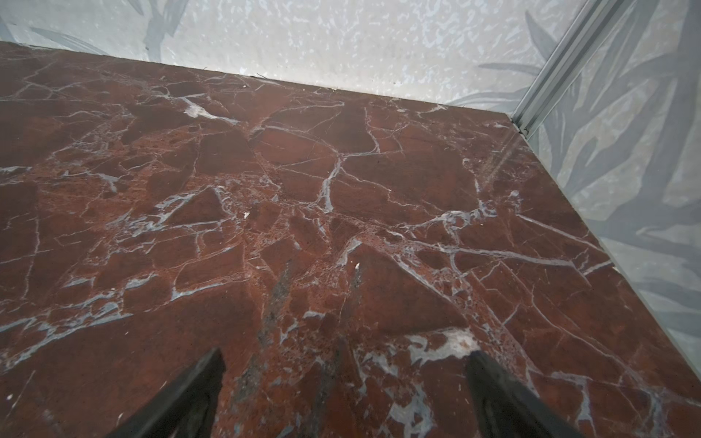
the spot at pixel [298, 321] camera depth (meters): 0.166
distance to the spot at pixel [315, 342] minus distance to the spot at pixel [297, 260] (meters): -0.033
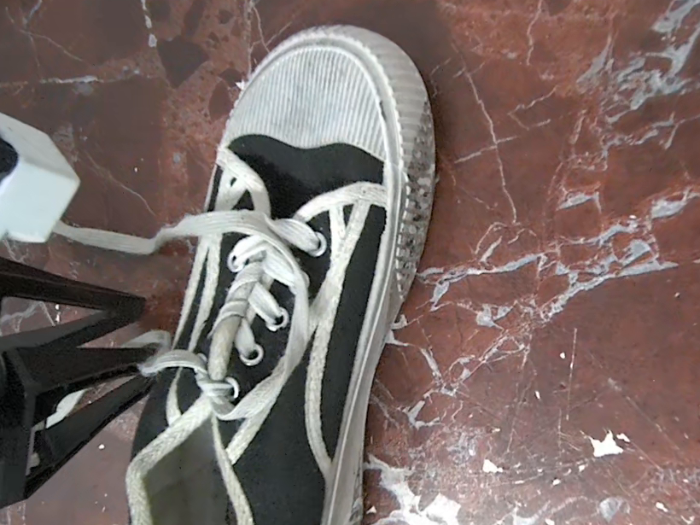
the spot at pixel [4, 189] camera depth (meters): 0.212
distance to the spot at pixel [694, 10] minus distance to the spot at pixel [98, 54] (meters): -0.158
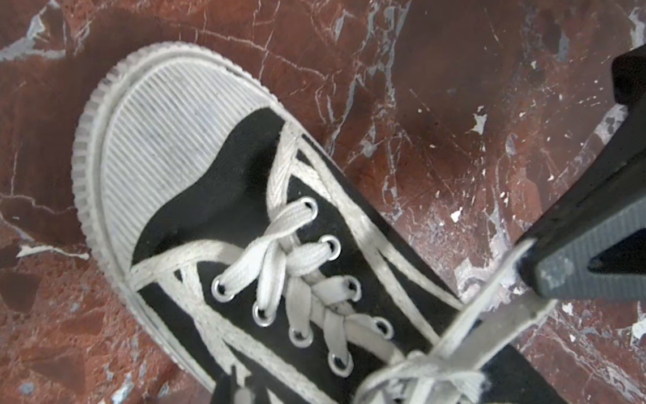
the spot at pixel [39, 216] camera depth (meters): 0.136
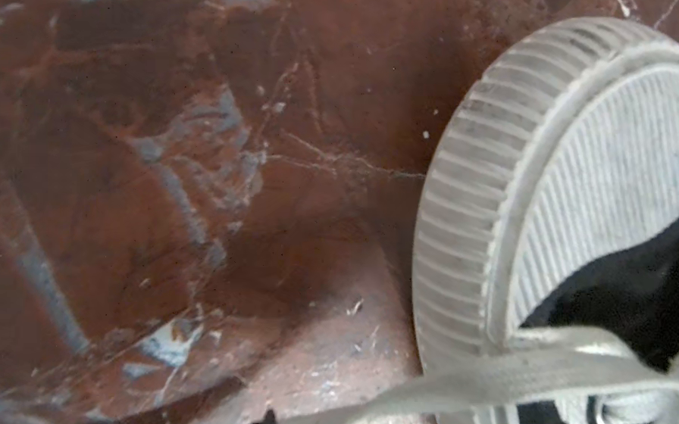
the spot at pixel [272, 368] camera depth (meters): 0.134
